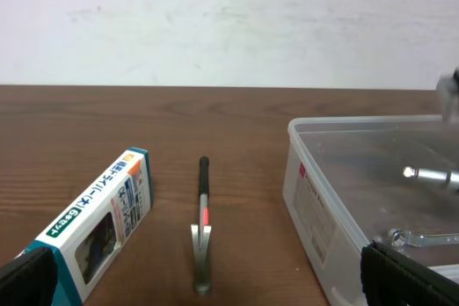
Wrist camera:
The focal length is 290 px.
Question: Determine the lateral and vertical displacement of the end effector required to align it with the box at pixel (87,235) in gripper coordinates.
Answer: It's 10.0 centimetres left and 7.6 centimetres down in the gripper's frame.

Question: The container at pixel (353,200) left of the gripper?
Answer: no

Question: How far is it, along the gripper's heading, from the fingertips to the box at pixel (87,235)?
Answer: The box at pixel (87,235): 9.8 centimetres.

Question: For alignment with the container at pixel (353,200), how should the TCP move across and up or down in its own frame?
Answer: You'd move 16.5 centimetres right and 12.9 centimetres down.

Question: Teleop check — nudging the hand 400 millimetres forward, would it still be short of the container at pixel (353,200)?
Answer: no

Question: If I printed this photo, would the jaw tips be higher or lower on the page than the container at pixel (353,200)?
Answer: The jaw tips are lower in the photo.

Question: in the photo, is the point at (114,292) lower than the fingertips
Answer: Yes.

